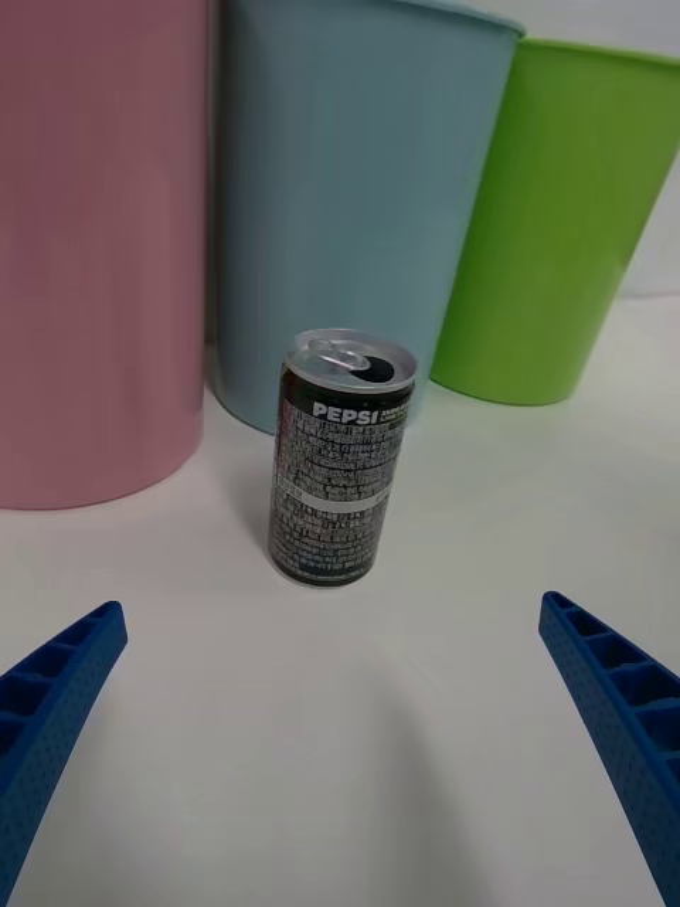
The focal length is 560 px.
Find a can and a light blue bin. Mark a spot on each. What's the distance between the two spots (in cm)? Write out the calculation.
Can: pixel (340, 427), depth ≈ 20.2 cm
Light blue bin: pixel (357, 165), depth ≈ 25.8 cm
Gap across the image ≈ 12.6 cm
Depth gap = 25.8 − 20.2 = 5.6 cm
Total distance = √(gap across the image² + depth gap²) = √(12.6² + 5.6²) = 13.8 cm
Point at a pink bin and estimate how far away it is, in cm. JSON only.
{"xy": [102, 136], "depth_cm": 19.6}
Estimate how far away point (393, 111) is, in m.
0.25
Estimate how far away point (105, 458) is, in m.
0.27
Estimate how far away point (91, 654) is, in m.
0.13
